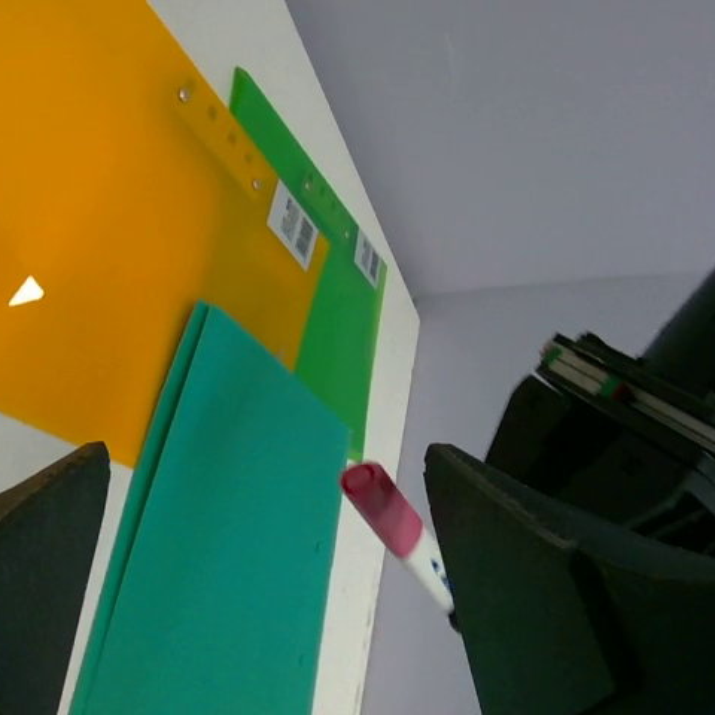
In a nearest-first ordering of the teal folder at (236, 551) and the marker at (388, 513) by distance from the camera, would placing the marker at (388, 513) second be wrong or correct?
wrong
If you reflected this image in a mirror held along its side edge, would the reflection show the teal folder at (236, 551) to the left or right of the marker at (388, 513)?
right
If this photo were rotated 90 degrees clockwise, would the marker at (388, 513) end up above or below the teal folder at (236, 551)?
below
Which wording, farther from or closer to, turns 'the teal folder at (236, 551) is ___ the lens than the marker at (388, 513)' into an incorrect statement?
closer to
